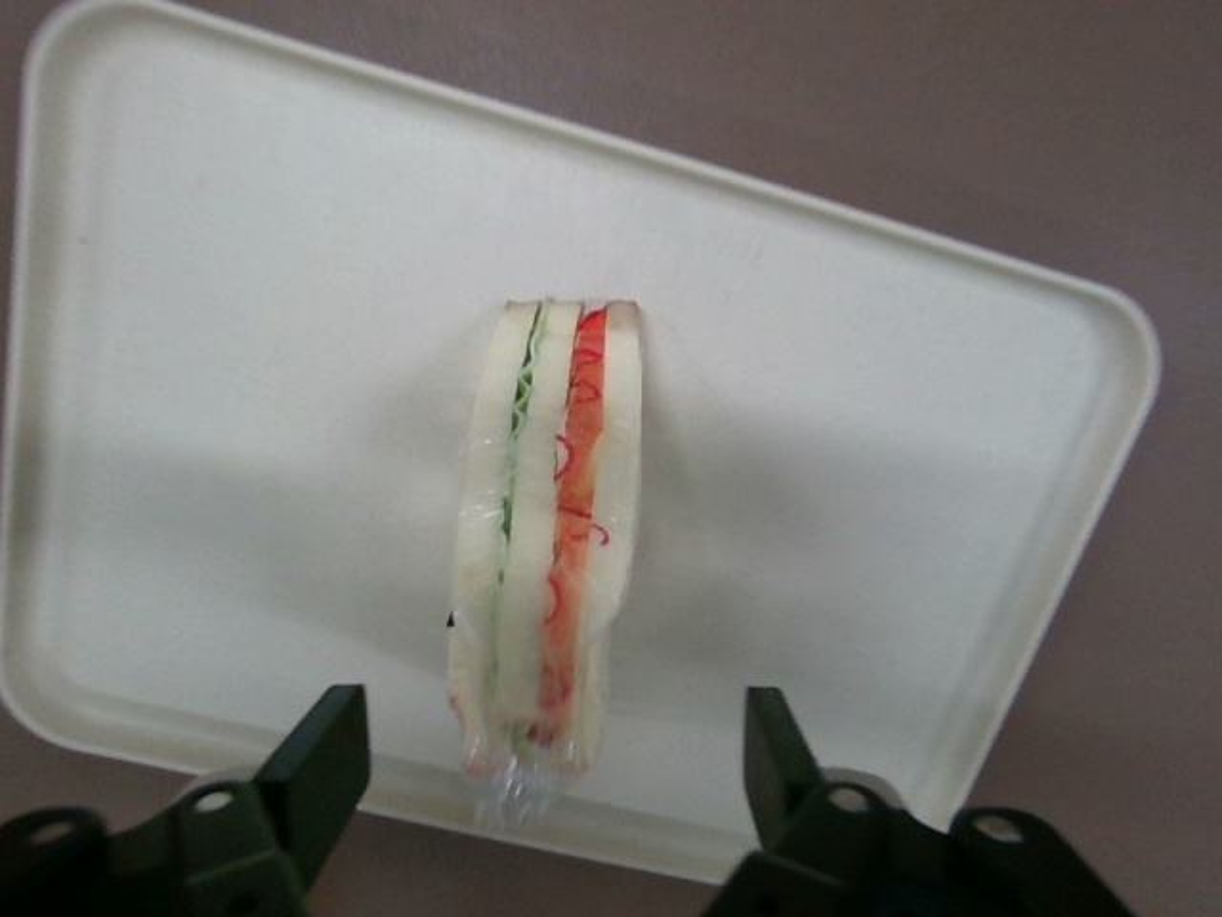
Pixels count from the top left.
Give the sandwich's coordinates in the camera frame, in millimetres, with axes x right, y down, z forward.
(-18, 20, 193)
